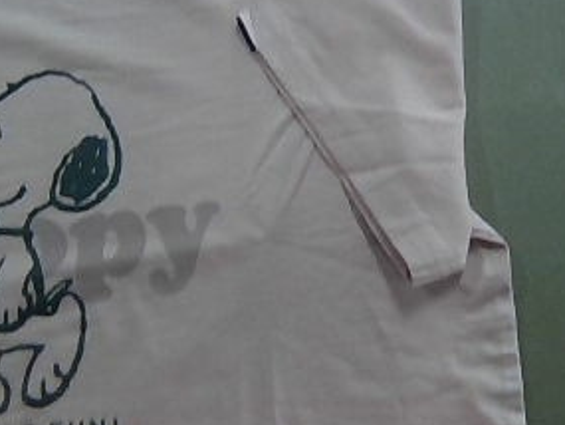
- Can you tell how far the spot at (72,54) is from the camera? Reply in plain English.
- The camera depth at the spot at (72,54) is 0.473 m.
- In terms of distance to the camera, which is greater: the spot at (4,54) or the spot at (538,386)? Reply in plain English.
- Checking the spot at (4,54) against the spot at (538,386), the farther from the camera turns out to be the spot at (4,54).
- What distance separates the spot at (401,18) from the camera? Reply in plain English.
- In this image, the depth of the spot at (401,18) is roughly 0.457 m.
- Not the pixel distance, the real one: how far is the spot at (401,18) from the spot at (397,149)? Reply in plain English.
- A string stretched from the spot at (401,18) to the spot at (397,149) would measure 0.071 m.
- Give me the direct distance from the spot at (528,235) to the spot at (113,207). Reply in plain English.
- Measured point to point, the spot at (528,235) and the spot at (113,207) are 0.198 m apart.
